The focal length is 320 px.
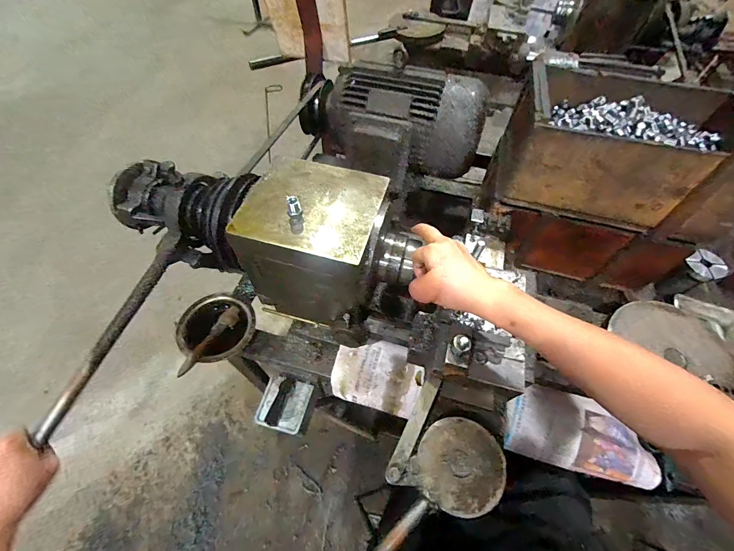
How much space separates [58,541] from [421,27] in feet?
6.734

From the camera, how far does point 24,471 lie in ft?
1.101

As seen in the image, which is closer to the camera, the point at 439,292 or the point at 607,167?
the point at 439,292

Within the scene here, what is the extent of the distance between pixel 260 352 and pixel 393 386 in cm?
26.1

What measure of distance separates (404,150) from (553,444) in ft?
1.880

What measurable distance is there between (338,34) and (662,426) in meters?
0.928

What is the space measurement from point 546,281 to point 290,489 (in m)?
1.046

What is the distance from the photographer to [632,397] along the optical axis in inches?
10.99

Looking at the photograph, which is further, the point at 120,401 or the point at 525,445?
the point at 120,401

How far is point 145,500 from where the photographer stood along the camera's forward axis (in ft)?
3.551

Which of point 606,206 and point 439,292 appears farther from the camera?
point 606,206

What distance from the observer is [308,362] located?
2.025 feet

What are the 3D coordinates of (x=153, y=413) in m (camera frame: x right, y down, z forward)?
(-0.812, 0.524, 1.227)

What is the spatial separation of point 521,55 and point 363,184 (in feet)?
3.183

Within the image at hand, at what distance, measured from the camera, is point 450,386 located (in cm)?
43.7

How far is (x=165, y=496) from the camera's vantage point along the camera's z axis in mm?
1094

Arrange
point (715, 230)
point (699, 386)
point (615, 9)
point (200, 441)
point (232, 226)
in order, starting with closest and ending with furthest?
point (699, 386) < point (232, 226) < point (715, 230) < point (615, 9) < point (200, 441)

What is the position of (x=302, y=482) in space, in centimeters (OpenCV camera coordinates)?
(-22.0, 70.9, 110.3)

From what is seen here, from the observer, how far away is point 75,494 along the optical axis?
1.102m

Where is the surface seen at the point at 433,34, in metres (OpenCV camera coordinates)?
(0.229, -0.827, 1.106)

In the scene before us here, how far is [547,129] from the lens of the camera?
47.8 centimetres

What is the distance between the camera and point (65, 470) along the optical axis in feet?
3.562

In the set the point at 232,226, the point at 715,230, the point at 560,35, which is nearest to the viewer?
the point at 232,226
